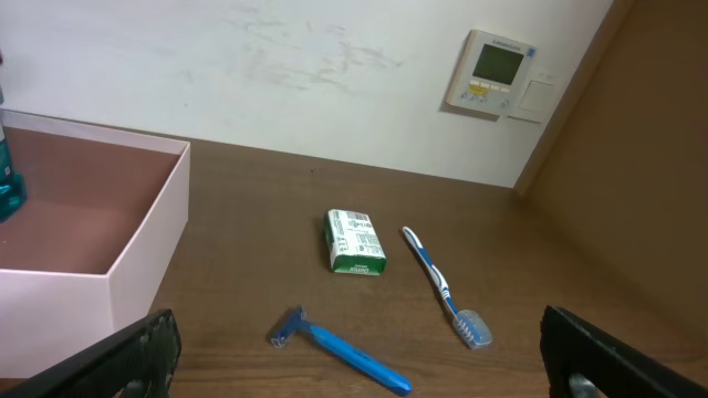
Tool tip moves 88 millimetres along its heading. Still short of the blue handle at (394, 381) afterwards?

yes

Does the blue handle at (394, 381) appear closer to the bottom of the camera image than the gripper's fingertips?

yes

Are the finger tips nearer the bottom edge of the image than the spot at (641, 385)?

no

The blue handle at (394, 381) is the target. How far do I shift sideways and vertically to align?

right by 33 millimetres and down by 172 millimetres

